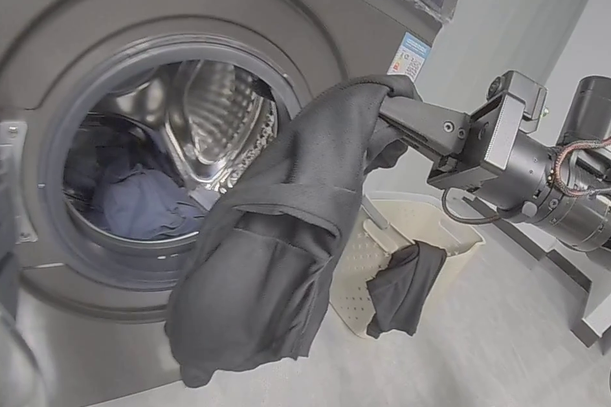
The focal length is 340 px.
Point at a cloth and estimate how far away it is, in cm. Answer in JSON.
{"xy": [398, 292], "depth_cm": 74.4}
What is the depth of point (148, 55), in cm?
25.0
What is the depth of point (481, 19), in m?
1.197
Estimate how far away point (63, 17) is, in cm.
18.9
